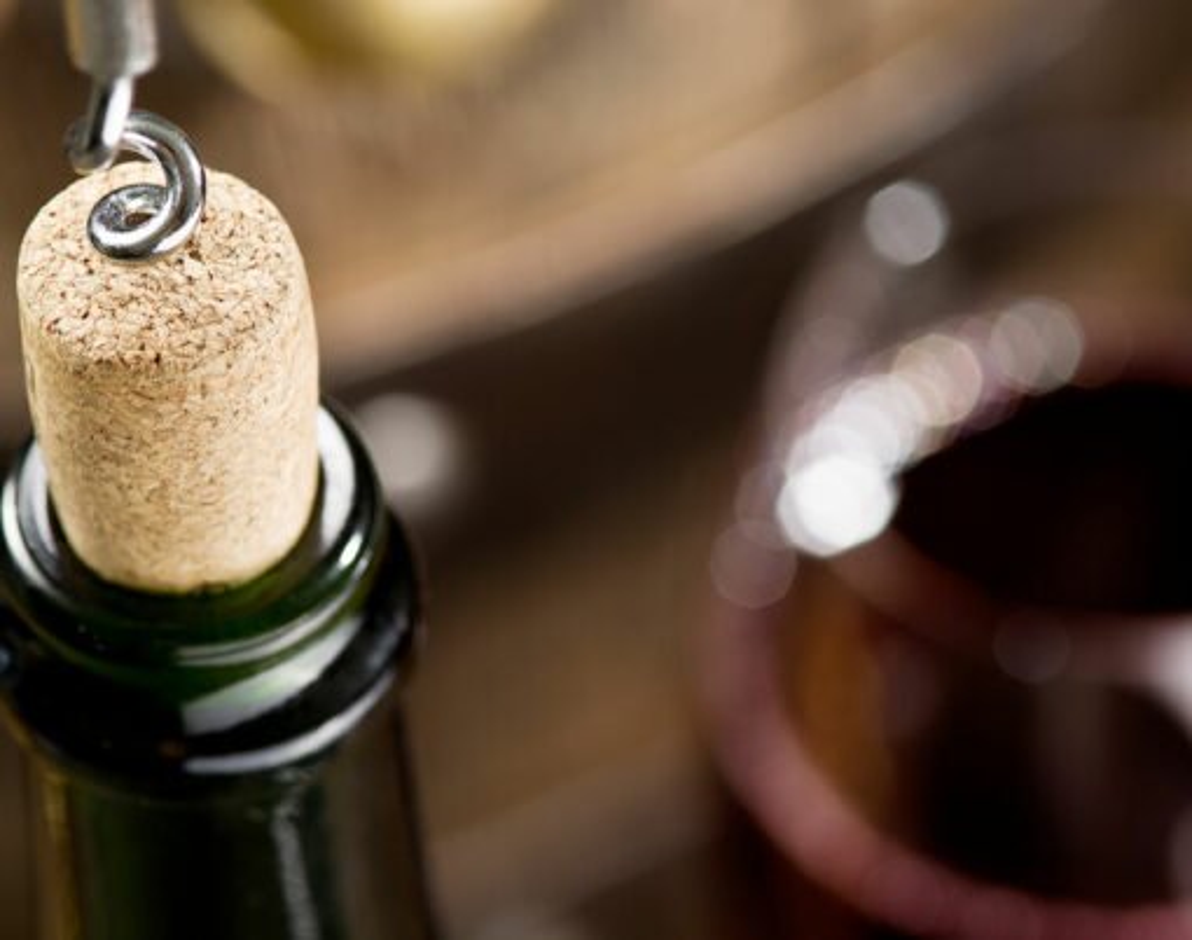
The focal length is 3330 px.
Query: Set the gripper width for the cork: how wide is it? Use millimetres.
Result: 23 millimeters
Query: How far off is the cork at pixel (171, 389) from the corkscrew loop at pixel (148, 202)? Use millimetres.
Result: 15 millimeters
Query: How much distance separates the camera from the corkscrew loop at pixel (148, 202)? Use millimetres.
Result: 260 millimeters
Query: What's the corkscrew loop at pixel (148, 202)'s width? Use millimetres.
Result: 10 millimeters
